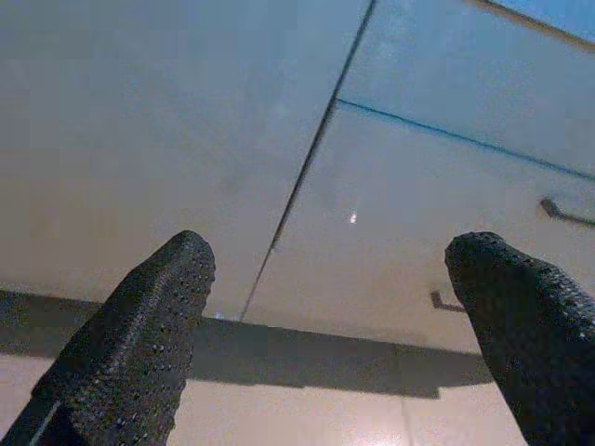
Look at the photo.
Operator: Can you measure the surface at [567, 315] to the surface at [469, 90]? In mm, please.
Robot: 374mm.
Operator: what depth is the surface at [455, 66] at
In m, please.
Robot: 0.363m.
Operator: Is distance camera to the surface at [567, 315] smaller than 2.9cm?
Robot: No.
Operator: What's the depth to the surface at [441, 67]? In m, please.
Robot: 0.364m.
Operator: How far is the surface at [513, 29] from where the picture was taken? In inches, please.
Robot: 13.3in.
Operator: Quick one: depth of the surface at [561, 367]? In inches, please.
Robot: 2.5in.
